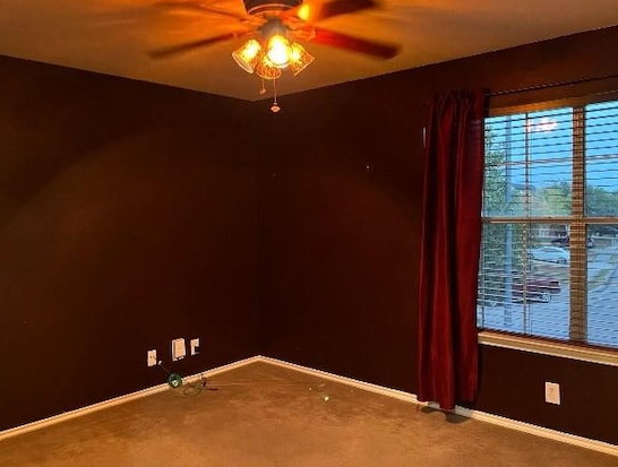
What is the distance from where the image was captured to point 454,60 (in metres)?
3.56

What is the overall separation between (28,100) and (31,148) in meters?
0.29

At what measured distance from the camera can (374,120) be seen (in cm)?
402

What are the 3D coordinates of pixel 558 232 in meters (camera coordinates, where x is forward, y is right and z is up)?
(3.25, 1.40, 0.01)

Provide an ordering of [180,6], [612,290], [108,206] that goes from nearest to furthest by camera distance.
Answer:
1. [180,6]
2. [612,290]
3. [108,206]

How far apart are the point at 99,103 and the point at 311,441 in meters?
2.51

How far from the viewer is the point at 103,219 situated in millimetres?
3820

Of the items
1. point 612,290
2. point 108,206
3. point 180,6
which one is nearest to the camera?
point 180,6

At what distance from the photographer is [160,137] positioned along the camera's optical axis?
162 inches

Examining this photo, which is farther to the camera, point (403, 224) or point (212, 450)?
point (403, 224)

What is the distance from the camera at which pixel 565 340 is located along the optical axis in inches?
128

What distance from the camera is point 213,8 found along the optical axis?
2534mm

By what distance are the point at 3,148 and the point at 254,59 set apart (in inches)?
69.2

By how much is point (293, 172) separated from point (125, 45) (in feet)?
5.93

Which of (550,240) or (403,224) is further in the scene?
(403,224)

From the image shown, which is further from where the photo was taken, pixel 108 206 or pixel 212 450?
pixel 108 206

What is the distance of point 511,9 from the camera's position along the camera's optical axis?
2.62 meters

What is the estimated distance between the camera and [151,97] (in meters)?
4.04

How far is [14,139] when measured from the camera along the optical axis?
3.36 m

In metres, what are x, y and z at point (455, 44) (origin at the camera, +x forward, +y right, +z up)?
(3.22, 0.82, 1.06)

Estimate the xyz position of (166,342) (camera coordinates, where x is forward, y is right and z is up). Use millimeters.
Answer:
(4225, -1046, -799)

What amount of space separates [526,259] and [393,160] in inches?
43.5

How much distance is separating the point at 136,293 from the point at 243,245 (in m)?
1.05
